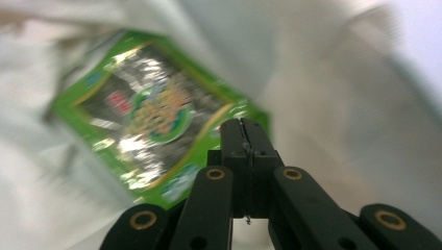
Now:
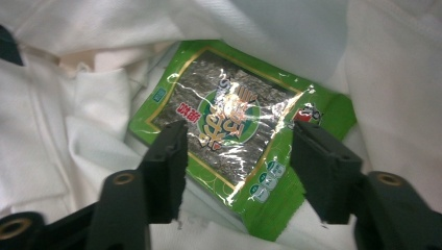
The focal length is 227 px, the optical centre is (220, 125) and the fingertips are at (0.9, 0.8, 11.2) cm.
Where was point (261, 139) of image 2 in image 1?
[185, 141]
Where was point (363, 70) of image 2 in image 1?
[283, 95]
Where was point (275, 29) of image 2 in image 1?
[216, 41]
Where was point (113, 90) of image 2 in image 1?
[39, 63]
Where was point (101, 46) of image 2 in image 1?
[33, 13]
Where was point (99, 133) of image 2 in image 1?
[8, 107]
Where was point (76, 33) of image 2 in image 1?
out of view
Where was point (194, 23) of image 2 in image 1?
[143, 15]
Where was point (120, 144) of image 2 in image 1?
[34, 122]
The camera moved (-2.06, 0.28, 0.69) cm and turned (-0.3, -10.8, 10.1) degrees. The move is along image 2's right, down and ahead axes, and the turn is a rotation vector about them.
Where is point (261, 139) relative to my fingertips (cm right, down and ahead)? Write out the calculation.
In image 1: (185, 141)
Lens distortion: small
With the camera's turn undone = (185, 141) rotated by (0.3, 10.8, -10.1) degrees = (231, 142)
Shift in x = 231 - 261 = -30 px
Pixels from centre = 231 - 220 = 11 px
Depth = (focal length × move right - pixels from centre × move ahead) / shift = (227 × (-2.06) - 11 × 0.69) / (-30) = (-467.62 - 7.59) / (-30) = -475.21 / (-30) = 15.8 cm
Right of the camera = (x - centre x) × depth / focal length = (261 - 220) × 15.8 / 227 = 2.9 cm
Down from the camera = (y - centre y) × depth / focal length = (139 - 125) × 15.8 / 227 = 1.0 cm
Offset = (right, down, depth) - fingertips = (2.9, 1.0, 15.8) - (0.9, 0.8, 11.2) = (2.0, 0.2, 4.6) cm
Between the fingers? no
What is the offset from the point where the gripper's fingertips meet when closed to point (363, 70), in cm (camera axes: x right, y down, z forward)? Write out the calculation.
In image 1: (283, 95)
Lens distortion: small
With the camera's turn undone = (283, 95) rotated by (0.3, 10.8, -10.1) degrees = (325, 76)
Shift in x = 325 - 363 = -38 px
Pixels from centre = 325 - 220 = 105 px
Depth = (focal length × move right - pixels from centre × move ahead) / shift = (227 × (-2.06) - 105 × 0.69) / (-38) = (-467.62 - 72.45) / (-38) = -540.07 / (-38) = 14.2 cm
Right of the camera ≈ 9.1 cm
Down from the camera ≈ -3.5 cm
Offset = (right, down, depth) - fingertips = (9.1, -3.5, 14.2) - (0.9, 0.8, 11.2) = (8.2, -4.3, 3.0) cm
Between the fingers? no
